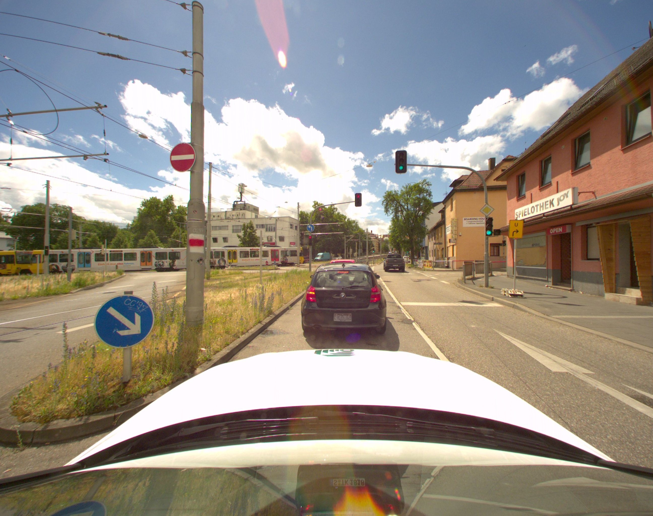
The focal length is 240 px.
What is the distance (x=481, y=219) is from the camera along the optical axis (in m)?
25.8

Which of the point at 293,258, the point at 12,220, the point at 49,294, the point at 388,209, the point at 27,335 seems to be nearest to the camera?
the point at 27,335

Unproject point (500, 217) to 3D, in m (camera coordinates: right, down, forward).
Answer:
(17.63, -3.96, 25.38)

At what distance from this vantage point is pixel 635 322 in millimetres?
5261

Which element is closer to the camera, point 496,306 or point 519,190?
point 496,306

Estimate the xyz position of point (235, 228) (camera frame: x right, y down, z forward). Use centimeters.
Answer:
(-2873, -843, 7383)

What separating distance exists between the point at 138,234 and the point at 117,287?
68.0 meters

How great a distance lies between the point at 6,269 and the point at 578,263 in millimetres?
56986

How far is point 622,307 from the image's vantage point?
6562 millimetres

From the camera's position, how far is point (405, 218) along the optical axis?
36426mm

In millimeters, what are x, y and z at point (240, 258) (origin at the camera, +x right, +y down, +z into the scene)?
(-14758, 386, 40053)

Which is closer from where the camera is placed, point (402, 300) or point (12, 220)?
point (402, 300)

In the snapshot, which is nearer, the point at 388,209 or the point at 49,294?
the point at 49,294

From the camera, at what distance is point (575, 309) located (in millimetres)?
6586

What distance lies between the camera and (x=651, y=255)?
22.6 ft

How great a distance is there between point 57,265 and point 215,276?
1132 inches

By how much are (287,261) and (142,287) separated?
3124 cm

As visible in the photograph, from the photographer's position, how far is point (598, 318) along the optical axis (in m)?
5.64

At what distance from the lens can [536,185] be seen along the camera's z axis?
483 inches

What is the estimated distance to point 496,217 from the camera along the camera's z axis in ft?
83.6

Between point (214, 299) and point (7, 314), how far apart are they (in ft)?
18.3

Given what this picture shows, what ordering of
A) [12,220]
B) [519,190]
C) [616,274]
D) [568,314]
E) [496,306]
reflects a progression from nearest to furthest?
[568,314] < [496,306] < [616,274] < [519,190] < [12,220]

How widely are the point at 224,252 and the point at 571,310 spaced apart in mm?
42155
